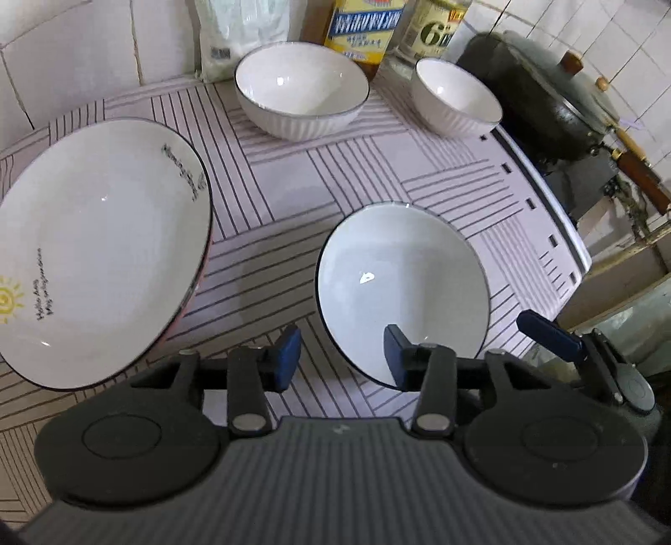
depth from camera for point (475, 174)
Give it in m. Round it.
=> 0.34 meters
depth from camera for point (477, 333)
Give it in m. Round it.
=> 0.18 meters
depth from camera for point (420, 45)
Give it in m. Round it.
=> 0.33 meters
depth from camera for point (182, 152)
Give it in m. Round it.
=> 0.20 meters
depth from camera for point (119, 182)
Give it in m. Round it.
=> 0.22 meters
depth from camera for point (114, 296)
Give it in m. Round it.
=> 0.18 meters
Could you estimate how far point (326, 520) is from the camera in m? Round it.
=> 0.04 meters
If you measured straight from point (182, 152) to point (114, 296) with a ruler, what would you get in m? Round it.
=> 0.12 meters
